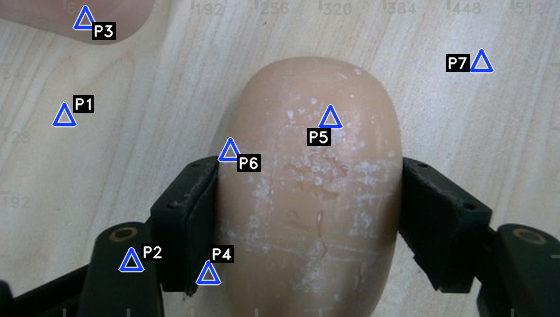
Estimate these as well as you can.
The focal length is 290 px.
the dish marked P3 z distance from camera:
4 inches.
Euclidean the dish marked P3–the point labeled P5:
3 inches.
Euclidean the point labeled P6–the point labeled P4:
2 inches.
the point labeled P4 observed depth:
4 inches.
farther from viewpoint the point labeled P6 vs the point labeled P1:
The point labeled P1.
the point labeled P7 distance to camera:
4 inches.
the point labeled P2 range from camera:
2 inches.
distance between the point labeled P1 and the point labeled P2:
3 inches.
